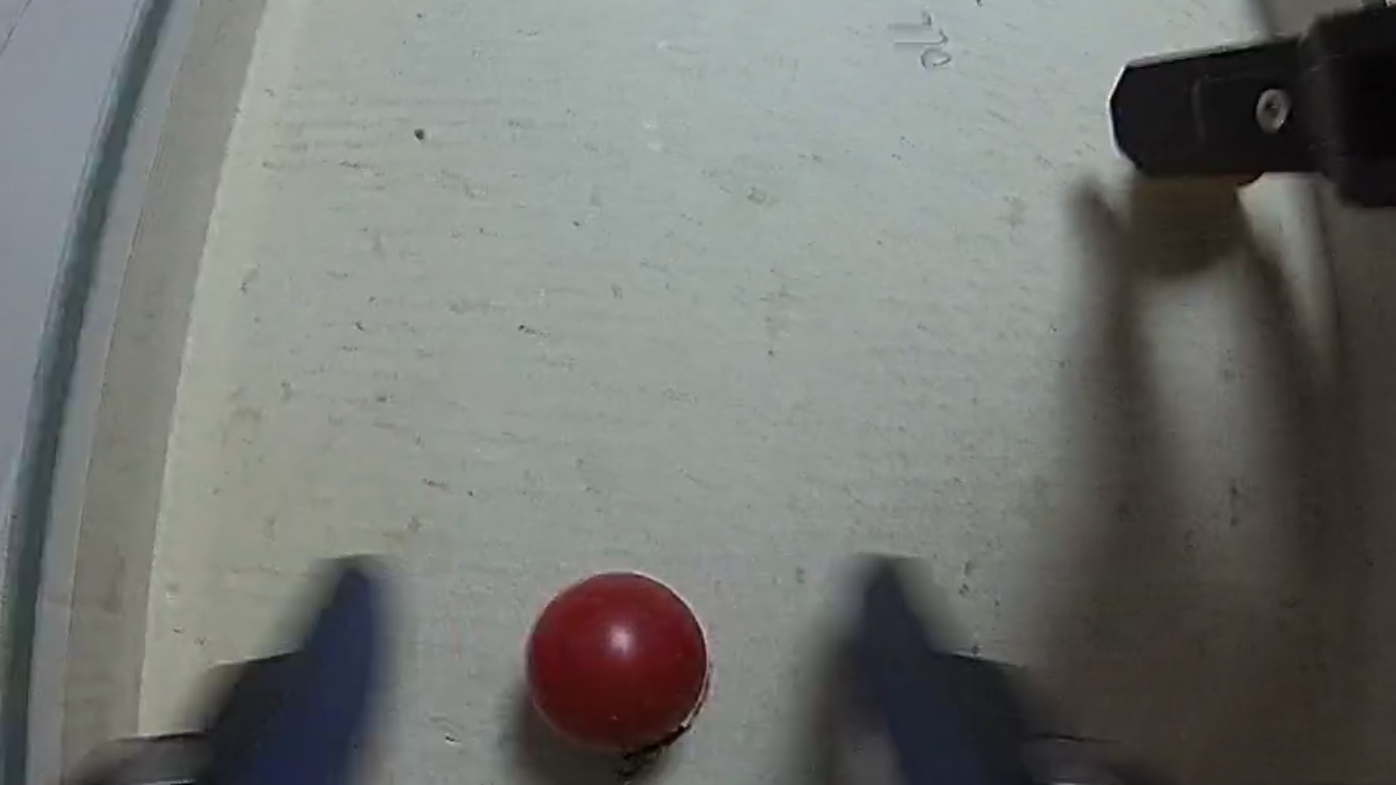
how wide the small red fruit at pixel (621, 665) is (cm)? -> Approx. 2.3 centimetres.
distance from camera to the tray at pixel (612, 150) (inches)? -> Approx. 6.1 inches.
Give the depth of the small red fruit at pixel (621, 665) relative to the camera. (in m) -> Approx. 0.113 metres.
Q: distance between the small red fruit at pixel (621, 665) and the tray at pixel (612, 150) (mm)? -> Approx. 81 millimetres.
